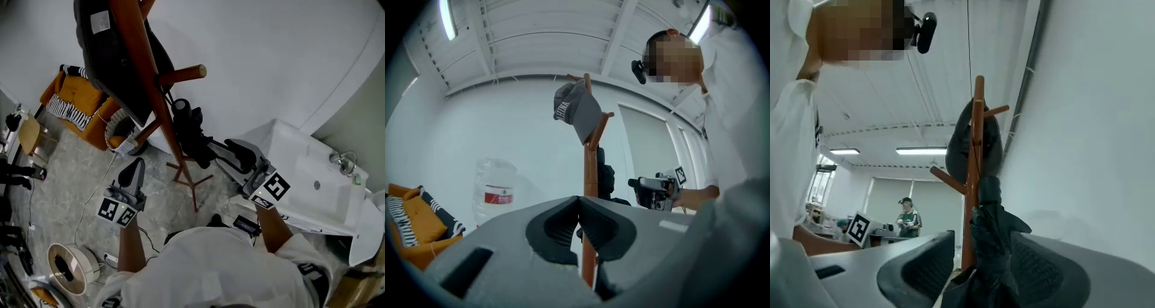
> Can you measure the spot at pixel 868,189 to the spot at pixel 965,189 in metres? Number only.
5.54
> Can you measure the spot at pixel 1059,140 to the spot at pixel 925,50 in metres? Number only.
0.90
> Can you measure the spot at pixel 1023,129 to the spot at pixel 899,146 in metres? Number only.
2.93
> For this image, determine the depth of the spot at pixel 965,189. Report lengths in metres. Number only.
0.25
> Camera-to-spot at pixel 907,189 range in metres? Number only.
4.27
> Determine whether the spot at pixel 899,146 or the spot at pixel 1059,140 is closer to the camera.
spot at pixel 1059,140
